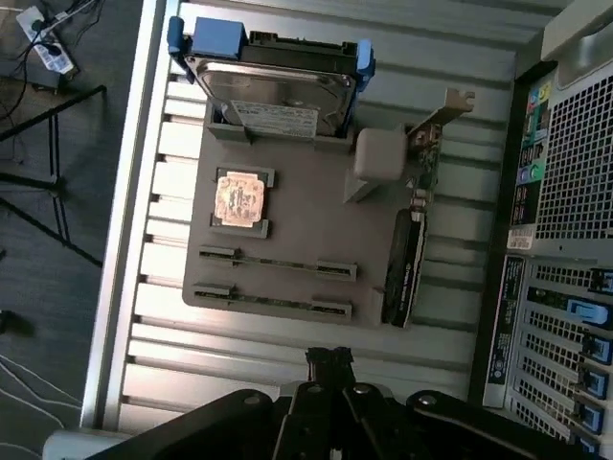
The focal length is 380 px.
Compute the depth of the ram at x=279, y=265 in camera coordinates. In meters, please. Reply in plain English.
I'd say 0.351 meters.
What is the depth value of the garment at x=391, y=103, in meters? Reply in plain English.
I don't see any garment in this image.
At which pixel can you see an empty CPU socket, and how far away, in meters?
This photo doesn't show any empty CPU socket.
